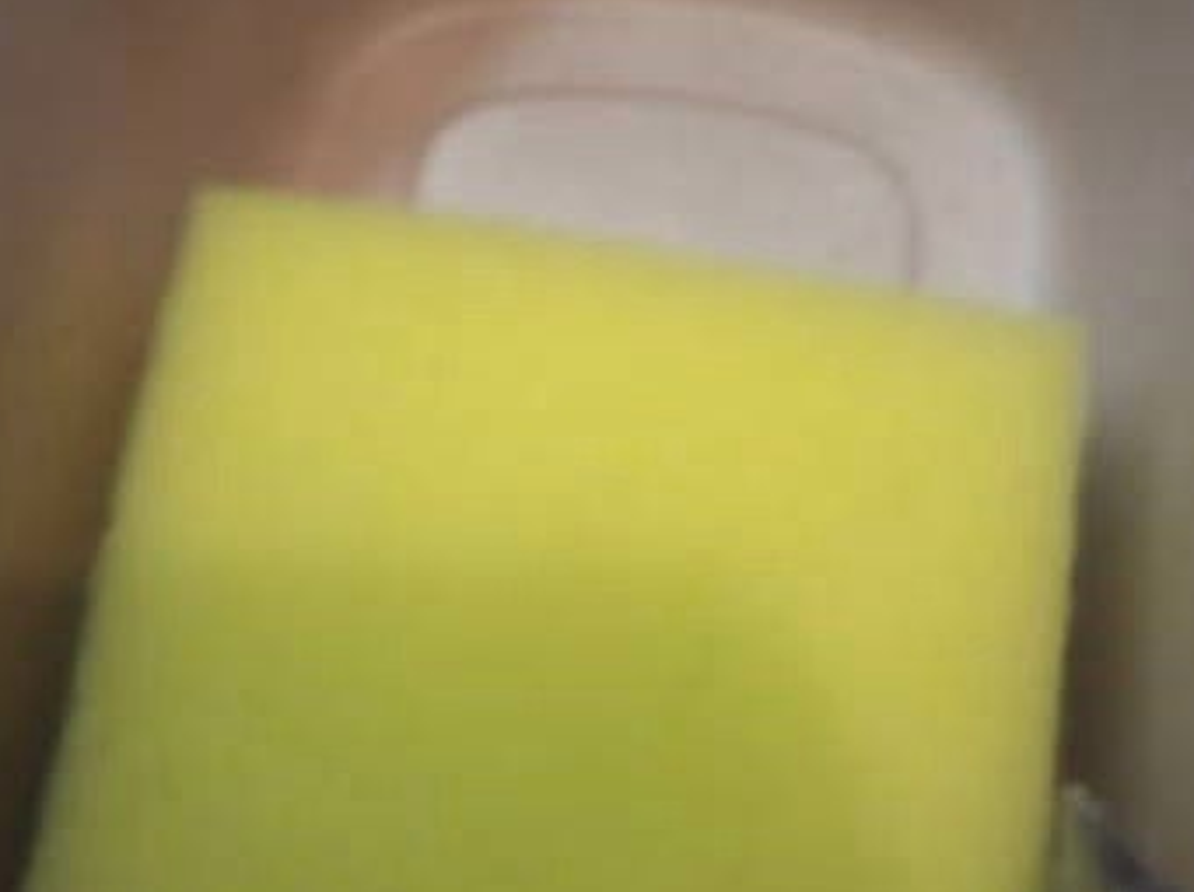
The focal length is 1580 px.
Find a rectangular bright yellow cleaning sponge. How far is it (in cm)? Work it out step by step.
Position in the image: (561, 732)
Endpoints: (86, 648), (1051, 710)
Size in pixels = sqrt((1051 - 86)**2 + (710 - 648)**2) = 967 px
Real size ~ 6.5 cm
Depth = focal length * real size / size in pixels = 1580 * 6.5 / 967 = 10.6 cm
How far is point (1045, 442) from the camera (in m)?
0.108
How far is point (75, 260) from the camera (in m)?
0.128
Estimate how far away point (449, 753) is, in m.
0.104
